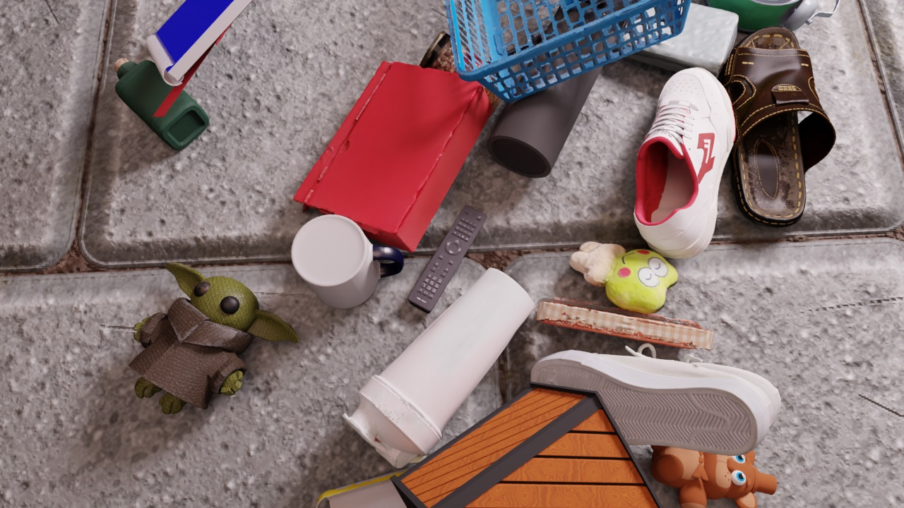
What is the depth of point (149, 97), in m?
0.770
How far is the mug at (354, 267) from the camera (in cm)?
70.9
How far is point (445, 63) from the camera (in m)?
0.760
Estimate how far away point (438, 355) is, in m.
0.628
